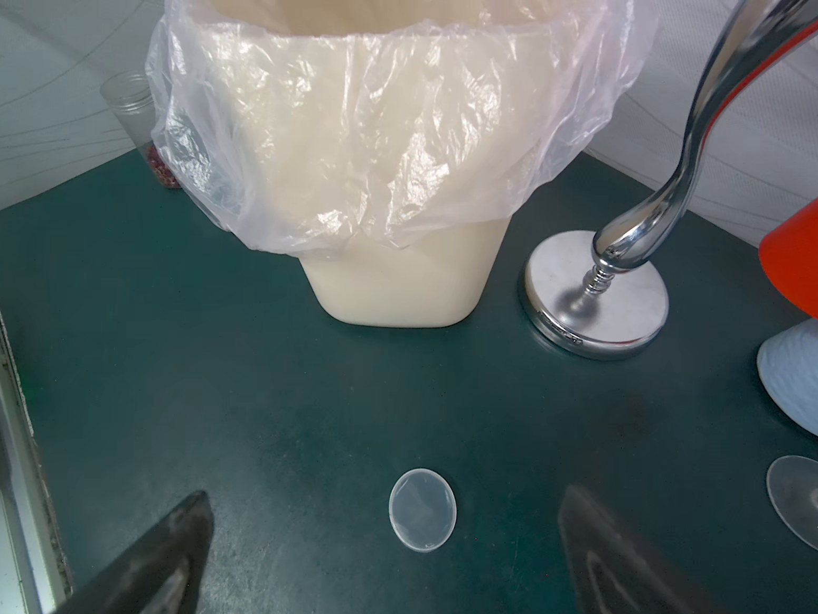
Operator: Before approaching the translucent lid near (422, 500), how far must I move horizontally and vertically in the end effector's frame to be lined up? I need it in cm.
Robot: right: 3.1 cm; down: 18.4 cm
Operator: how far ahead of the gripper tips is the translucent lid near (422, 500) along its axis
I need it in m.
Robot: 0.141 m
